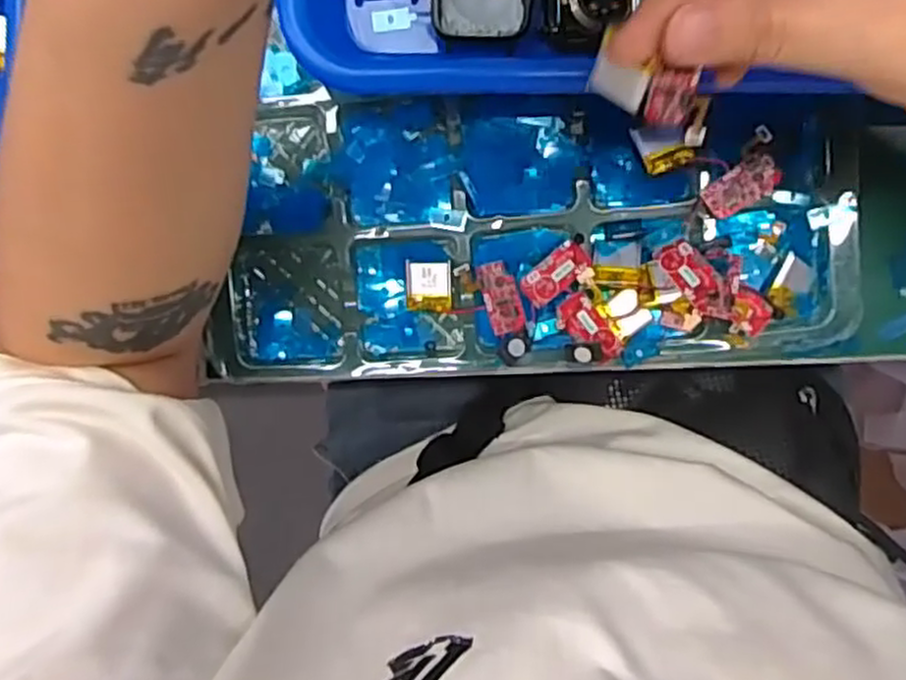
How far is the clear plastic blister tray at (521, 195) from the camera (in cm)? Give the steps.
Opposite edges: (240, 240), (859, 232)
Real span ~ 25.0 cm
Span in the image = sqrt((859 - 240)**2 + (240 - 232)**2) = 619 px
Focal length ~ 750 px
Depth = focal length * real span / span in the image = 750 * 25.0 / 619 = 30.3 cm
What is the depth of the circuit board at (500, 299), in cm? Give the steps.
Opposite edges: (490, 262), (513, 334)
Real span ~ 3.1 cm
Span in the image = sqrt((513 - 490)**2 + (334 - 262)**2) = 76 px
Depth = focal length * real span / span in the image = 750 * 3.1 / 76 = 30.6 cm
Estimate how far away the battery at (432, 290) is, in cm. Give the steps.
Opposite edges: (429, 262), (429, 311)
Real span ~ 2.0 cm
Span in the image = 311 - 262 = 49 px
Depth = focal length * real span / span in the image = 750 * 2.0 / 49 = 30.6 cm
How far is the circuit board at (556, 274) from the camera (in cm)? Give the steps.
Opposite edges: (527, 299), (585, 248)
Real span ~ 3.1 cm
Span in the image = sqrt((585 - 527)**2 + (299 - 248)**2) = 77 px
Depth = focal length * real span / span in the image = 750 * 3.1 / 77 = 30.2 cm
